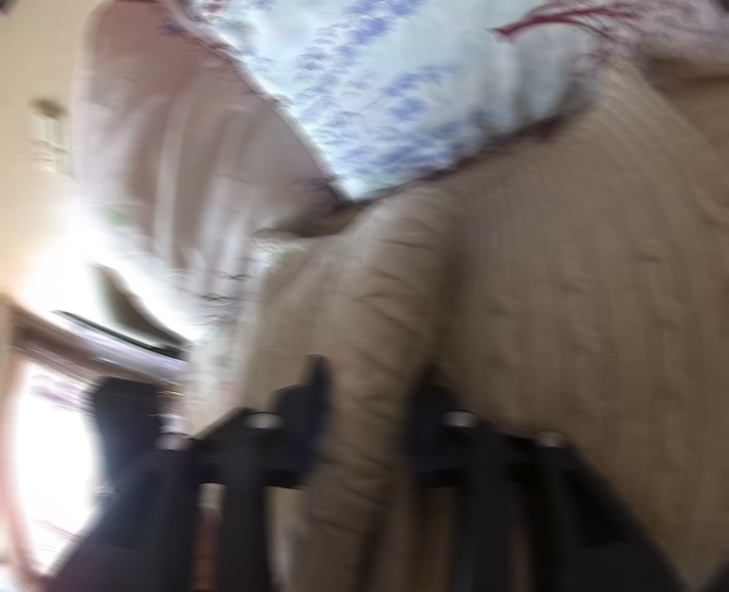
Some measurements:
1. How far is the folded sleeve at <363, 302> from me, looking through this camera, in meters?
Approximately 0.105 m.
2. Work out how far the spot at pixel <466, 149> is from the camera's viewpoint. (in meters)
Approximately 0.136 m.
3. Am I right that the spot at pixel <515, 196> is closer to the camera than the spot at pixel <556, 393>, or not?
No.
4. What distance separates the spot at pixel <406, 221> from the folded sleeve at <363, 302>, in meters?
Approximately 0.040 m.
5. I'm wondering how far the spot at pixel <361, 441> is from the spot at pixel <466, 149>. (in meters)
Approximately 0.140 m.
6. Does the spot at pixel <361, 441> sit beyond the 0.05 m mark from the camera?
Yes.
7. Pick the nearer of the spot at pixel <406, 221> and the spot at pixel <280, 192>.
The spot at pixel <406, 221>.
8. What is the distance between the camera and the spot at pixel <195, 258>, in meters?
Approximately 0.276 m.
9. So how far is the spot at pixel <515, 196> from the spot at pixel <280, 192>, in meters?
Approximately 0.174 m.
